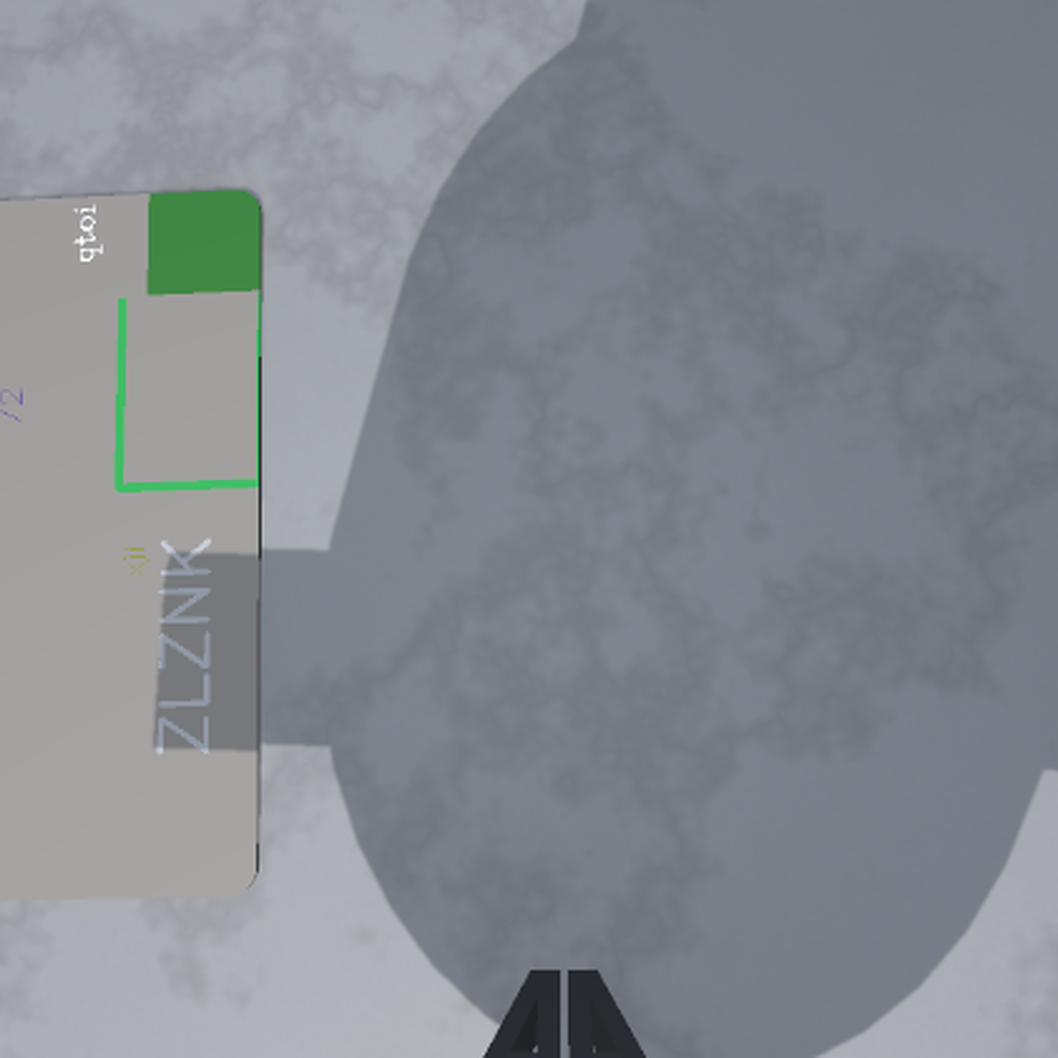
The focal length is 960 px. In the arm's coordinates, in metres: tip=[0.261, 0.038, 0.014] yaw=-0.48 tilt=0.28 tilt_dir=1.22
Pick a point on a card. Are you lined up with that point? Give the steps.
Card: pixel (43, 554)
Where the gripper would land: (564, 982)
Offset right in the image: about -0.063 m
Offset up in the image: about 0.050 m
Image right, in the arm's axes = (cos(yaw), sin(yaw)) = (cos(-0.48), sin(-0.48)) = (0.887, -0.462)
Image up, in the arm's axes = (-sin(yaw), cos(yaw)) = (0.462, 0.887)
Move = offset right * image right + offset up * image up = -0.063 * (0.887, -0.462) + 0.050 * (0.462, 0.887) = (-0.033, 0.073) m
Goal = tip + move = (0.261, 0.038) + (-0.033, 0.073) = (0.228, 0.111) m
Length of the move = sqrt((-0.033)^2 + 0.073^2) = 0.080 m
Lined up (within 0.02 m)? 0.080 >= 0.02, so no
